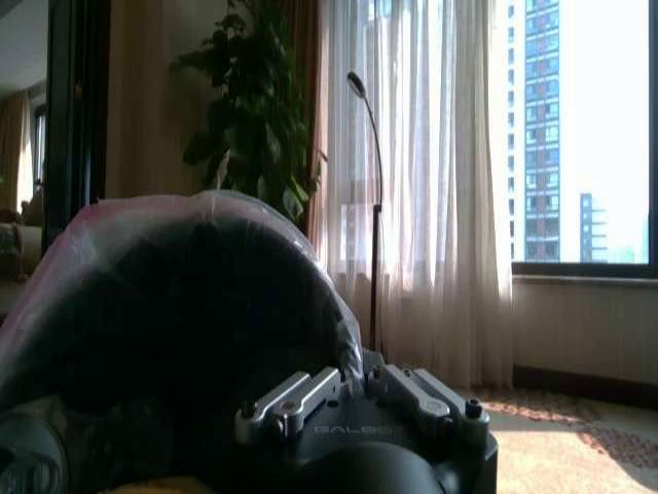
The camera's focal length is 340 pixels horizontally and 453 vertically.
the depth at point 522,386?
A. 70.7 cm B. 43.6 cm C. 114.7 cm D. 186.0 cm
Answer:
D. 186.0 cm
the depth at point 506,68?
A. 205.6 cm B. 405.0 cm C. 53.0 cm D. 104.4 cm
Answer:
A. 205.6 cm
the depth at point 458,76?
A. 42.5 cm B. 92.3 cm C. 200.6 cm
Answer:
C. 200.6 cm
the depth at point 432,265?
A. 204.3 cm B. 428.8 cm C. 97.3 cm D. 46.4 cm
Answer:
A. 204.3 cm
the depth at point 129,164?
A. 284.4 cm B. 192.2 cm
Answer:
B. 192.2 cm
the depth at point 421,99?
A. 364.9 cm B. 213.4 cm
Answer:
B. 213.4 cm
